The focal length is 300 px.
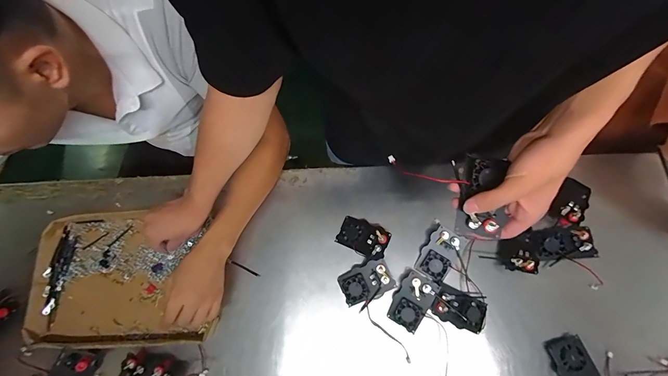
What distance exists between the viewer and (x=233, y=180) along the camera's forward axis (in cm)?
51.8

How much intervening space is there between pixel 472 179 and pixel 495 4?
0.182m

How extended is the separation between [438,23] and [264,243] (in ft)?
1.446

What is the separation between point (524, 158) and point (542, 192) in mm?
40

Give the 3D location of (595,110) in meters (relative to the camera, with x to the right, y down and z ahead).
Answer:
(0.253, -0.075, 0.293)

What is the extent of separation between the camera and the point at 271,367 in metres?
0.507

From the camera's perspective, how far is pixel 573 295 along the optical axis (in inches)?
20.37

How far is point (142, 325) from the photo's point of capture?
1.724 feet

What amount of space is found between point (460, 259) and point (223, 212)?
41.5 centimetres

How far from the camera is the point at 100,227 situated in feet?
1.890

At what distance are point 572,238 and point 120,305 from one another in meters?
0.798

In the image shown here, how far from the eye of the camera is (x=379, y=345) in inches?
20.09

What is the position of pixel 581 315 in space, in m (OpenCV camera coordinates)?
(0.416, 0.215, 0.509)

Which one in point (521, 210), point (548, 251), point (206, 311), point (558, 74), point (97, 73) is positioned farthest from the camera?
point (548, 251)

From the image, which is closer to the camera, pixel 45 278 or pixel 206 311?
pixel 206 311

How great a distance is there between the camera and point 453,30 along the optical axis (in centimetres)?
32.9

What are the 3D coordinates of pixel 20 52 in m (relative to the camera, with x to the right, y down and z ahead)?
(-0.286, -0.123, 0.276)

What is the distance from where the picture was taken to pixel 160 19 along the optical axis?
0.391 m

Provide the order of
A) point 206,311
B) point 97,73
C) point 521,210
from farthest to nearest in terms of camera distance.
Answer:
point 206,311
point 97,73
point 521,210

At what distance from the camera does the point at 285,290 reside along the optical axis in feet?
1.760

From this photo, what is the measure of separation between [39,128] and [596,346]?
844mm

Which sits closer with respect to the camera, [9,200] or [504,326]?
[504,326]

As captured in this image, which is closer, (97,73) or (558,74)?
(558,74)
